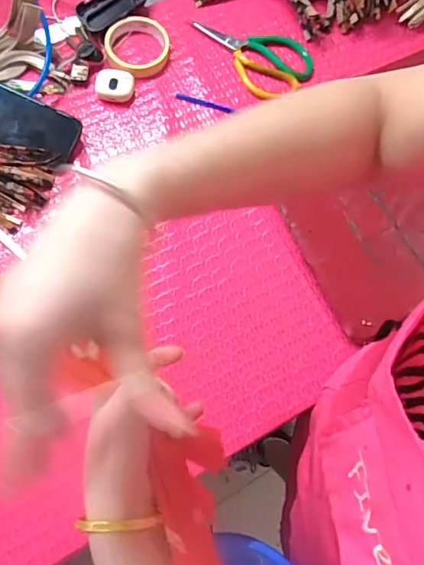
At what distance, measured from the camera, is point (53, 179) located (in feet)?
1.951

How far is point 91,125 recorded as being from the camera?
63.1cm

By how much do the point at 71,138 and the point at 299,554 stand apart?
0.599 metres

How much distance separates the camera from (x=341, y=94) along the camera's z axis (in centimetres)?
29.3

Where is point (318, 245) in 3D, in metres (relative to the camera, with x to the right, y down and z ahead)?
(0.127, -0.049, 0.612)

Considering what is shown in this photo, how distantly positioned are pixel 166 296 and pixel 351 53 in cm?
45.0

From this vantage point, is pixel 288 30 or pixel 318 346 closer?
pixel 318 346

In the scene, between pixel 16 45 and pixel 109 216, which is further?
pixel 16 45

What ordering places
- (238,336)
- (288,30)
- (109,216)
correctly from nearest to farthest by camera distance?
(109,216) → (238,336) → (288,30)

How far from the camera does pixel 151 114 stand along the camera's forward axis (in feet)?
2.133

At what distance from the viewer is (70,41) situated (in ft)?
2.177

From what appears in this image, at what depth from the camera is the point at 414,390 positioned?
28.5 centimetres

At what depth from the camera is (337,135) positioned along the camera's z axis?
0.922 feet

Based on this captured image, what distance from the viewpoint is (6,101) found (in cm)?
58.8

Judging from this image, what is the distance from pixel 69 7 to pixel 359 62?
0.431m

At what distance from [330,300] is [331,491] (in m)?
0.307

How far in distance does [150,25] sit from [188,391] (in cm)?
51.4

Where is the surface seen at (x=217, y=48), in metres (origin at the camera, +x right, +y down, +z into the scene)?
(0.005, -0.346, 0.688)

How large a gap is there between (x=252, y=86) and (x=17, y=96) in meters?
0.327

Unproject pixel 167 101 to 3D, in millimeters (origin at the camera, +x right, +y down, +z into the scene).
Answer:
(-65, -258, 658)

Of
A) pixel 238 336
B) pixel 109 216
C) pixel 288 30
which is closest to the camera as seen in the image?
pixel 109 216

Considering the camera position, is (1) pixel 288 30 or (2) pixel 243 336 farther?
(1) pixel 288 30

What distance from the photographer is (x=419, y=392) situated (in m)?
0.281
